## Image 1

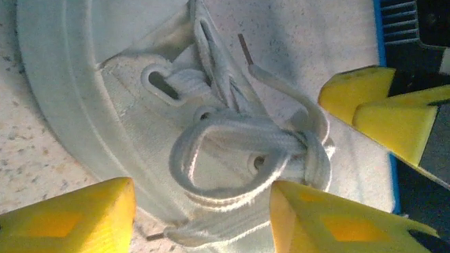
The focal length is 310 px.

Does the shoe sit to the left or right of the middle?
left
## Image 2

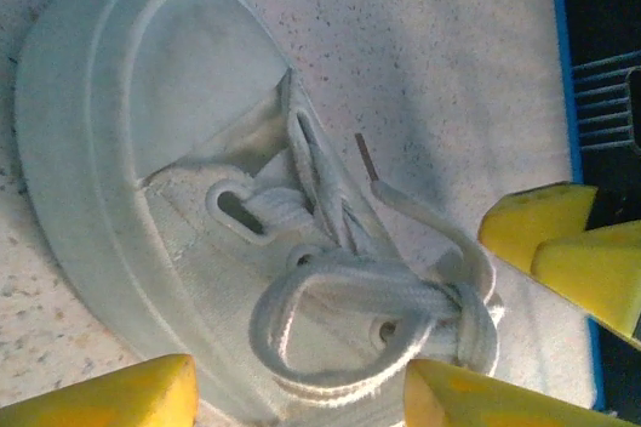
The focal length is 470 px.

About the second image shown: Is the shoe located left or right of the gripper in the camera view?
left
